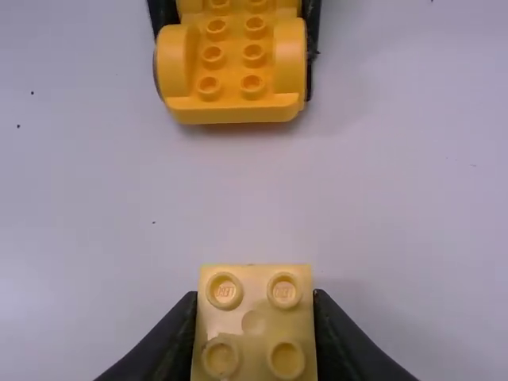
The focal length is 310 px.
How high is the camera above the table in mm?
It's 109 mm up.
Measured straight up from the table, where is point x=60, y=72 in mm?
Its height is 0 mm.
